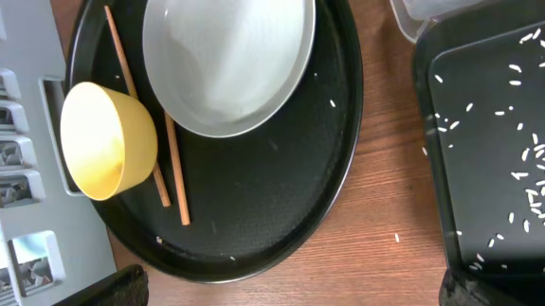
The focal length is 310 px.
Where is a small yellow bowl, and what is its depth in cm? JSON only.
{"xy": [108, 131], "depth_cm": 36.1}
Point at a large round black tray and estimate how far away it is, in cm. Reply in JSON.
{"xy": [263, 175], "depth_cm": 29.1}
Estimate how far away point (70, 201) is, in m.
0.37
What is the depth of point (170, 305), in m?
0.37
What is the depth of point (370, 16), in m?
0.24
